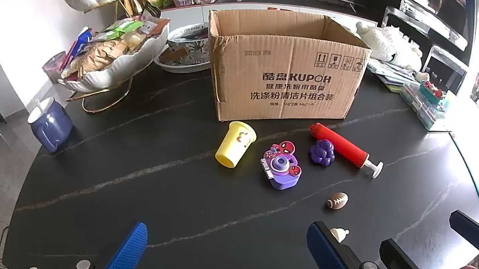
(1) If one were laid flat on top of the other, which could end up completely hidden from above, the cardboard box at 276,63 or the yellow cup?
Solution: the yellow cup
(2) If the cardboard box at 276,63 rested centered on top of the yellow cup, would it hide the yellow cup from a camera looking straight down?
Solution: yes
